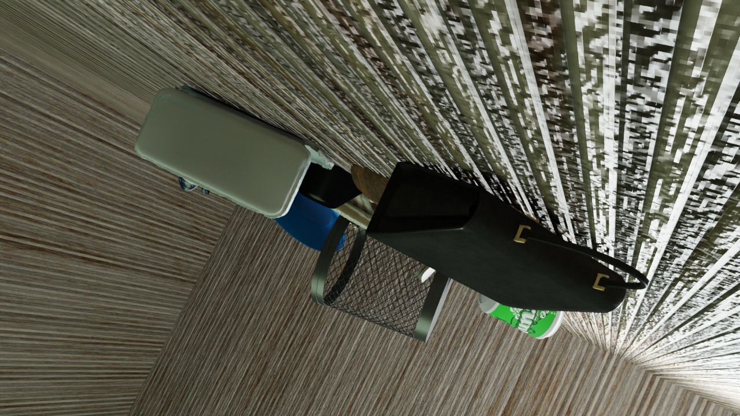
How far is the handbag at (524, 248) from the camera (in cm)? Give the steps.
Opposite edges: (382, 191), (616, 307)
Physical size ≈ 20.7 cm
Size in pixels = sqrt((616 - 382)^2 + (307 - 191)^2) = 261 px
Focal length ≈ 530 px
Depth = focal length * physical size / size in pixels = 530 * 20.7 / 261 = 42.0 cm
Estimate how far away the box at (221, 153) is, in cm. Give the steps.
Opposite edges: (158, 91), (329, 168)
Physical size ≈ 22.7 cm
Size in pixels = sqrt((329 - 158)^2 + (168 - 91)^2) = 188 px
Depth = focal length * physical size / size in pixels = 530 * 22.7 / 188 = 64.0 cm
